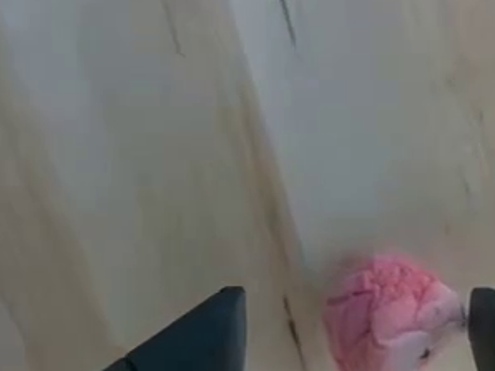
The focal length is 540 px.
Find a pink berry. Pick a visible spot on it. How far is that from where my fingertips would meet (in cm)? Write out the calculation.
Where the fingertips would meet: pixel (374, 309), depth: about 10.9 cm
Pink berry: pixel (386, 325), depth: about 10.8 cm
Ahead = object depth - fingertip depth = 10.8 - 10.9 = -0.1 cm
Right of the fingertips: about 0.2 cm
Down from the fingertips: about 0.3 cm
Total distance = sqrt(ahead^2 + right^2 + down^2) = sqrt((-0.1)^2 + 0.2^2 + 0.3^2) = 0.4 cm
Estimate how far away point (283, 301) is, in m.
0.120
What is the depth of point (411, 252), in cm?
12.2
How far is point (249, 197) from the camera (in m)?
0.117
